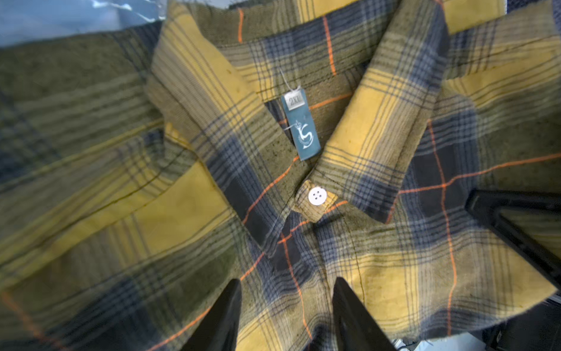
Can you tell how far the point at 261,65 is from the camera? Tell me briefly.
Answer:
101 millimetres from the camera.
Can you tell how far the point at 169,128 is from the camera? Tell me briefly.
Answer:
93 millimetres from the camera.
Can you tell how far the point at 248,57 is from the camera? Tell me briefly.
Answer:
98 millimetres from the camera.
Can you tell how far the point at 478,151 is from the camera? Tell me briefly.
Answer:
123 millimetres from the camera.
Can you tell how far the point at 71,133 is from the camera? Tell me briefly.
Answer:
77 millimetres from the camera.
